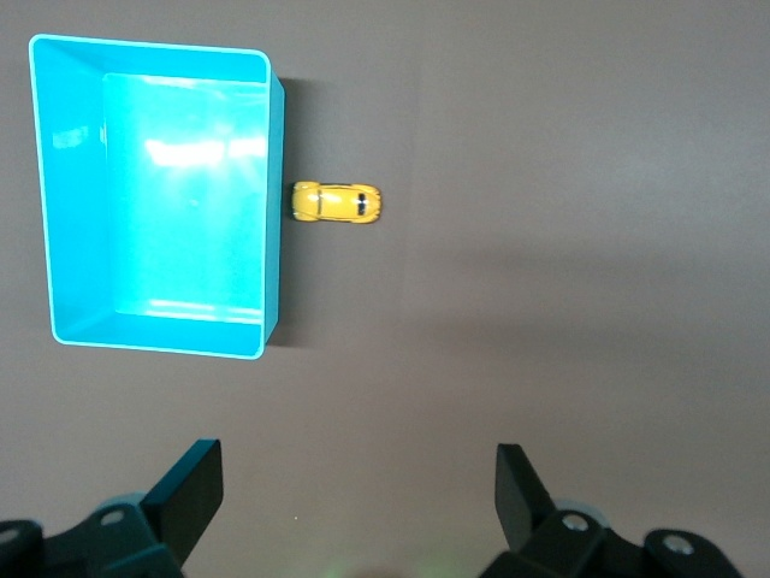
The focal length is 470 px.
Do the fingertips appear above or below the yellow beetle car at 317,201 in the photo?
below
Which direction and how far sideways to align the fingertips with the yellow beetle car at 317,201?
left: 7.6 centimeters
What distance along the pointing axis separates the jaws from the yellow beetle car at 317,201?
40.5 centimeters
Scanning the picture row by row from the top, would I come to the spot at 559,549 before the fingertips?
no
